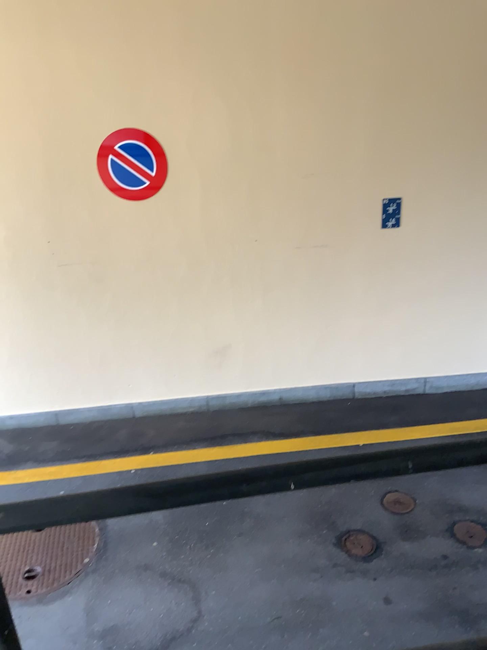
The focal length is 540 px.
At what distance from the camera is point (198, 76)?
3691mm

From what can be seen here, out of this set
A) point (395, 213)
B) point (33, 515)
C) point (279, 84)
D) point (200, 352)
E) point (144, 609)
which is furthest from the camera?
point (200, 352)

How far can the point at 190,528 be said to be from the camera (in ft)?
10.8

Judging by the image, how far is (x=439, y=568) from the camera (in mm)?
2902

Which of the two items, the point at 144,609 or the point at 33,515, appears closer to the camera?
the point at 33,515

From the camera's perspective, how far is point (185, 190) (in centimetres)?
397

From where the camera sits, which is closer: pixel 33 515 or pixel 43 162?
pixel 33 515

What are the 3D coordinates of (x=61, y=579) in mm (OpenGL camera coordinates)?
(-1003, -1440, -2986)

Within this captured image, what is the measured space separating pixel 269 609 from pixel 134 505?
90.8 inches

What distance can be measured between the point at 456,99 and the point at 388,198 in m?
0.81

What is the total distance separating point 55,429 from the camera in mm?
4355

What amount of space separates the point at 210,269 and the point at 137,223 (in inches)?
25.6

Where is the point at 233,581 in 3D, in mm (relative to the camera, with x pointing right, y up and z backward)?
(-48, -1407, -2889)

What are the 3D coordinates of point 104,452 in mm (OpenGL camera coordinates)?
(-1075, -1040, -4199)

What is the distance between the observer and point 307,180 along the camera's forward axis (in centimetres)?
400

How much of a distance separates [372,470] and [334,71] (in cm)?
355

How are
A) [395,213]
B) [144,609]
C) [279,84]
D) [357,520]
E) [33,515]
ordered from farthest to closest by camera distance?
[395,213], [279,84], [357,520], [144,609], [33,515]

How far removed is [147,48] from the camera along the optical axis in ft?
11.8

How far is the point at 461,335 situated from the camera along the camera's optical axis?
14.8 ft

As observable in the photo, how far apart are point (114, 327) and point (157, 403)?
2.44 ft

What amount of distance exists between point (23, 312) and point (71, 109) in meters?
1.58

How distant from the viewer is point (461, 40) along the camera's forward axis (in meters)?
3.73

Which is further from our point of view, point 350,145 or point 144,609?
point 350,145
